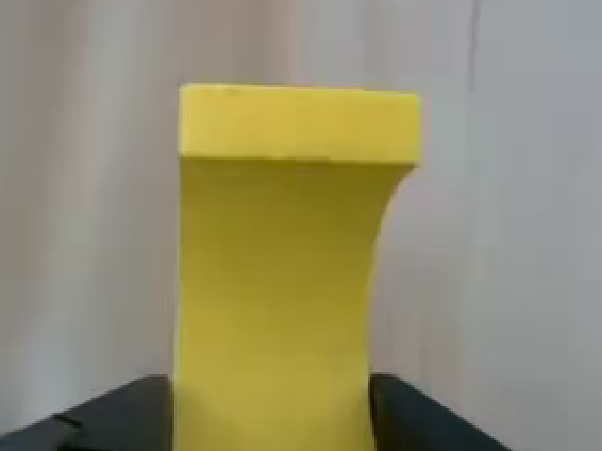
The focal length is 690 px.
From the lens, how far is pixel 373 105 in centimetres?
8.9

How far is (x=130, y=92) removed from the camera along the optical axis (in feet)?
0.502

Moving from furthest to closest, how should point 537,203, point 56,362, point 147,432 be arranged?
1. point 537,203
2. point 56,362
3. point 147,432

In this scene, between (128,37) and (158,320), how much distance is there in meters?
0.065

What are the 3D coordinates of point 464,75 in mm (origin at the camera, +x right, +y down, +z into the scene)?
(35, -33, 163)

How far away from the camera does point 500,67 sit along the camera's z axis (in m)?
0.164

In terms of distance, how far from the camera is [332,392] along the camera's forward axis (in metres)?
0.092

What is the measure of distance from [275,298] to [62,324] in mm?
63

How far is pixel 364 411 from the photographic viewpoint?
0.095 meters

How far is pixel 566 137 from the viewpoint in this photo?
0.161 metres

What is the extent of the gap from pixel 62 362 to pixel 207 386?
0.057 meters

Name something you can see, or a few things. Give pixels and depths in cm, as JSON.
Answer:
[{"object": "yellow block", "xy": [290, 330], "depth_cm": 9.4}]

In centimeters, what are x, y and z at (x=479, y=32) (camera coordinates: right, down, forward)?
(3.9, -4.3, 16.6)

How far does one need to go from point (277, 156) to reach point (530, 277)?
8.4 cm

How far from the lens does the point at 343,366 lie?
0.307 feet

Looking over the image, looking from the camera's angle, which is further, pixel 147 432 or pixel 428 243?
pixel 428 243

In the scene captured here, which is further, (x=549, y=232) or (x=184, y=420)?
(x=549, y=232)

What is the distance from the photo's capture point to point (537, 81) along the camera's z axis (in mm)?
164
